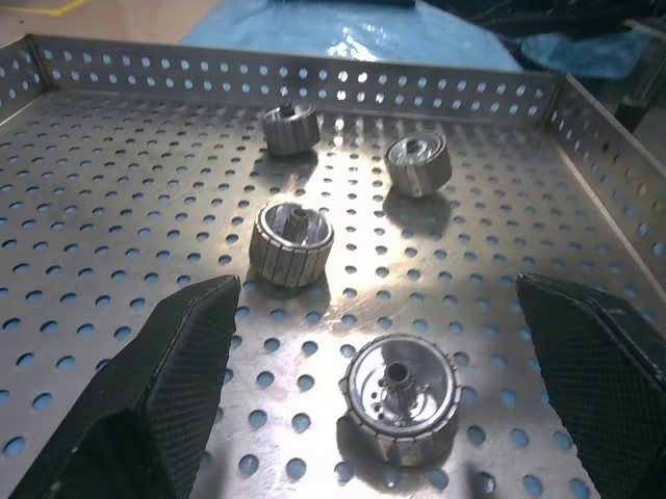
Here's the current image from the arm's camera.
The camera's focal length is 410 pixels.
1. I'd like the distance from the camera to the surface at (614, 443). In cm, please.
It's about 6.7cm away.
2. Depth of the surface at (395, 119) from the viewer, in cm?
That's 31.9cm.
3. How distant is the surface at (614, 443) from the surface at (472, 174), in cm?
About 21.6cm apart.
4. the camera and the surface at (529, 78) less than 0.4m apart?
Yes.
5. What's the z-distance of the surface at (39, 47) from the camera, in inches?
11.9in or so.
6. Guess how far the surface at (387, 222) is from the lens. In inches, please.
Close to 8.7in.
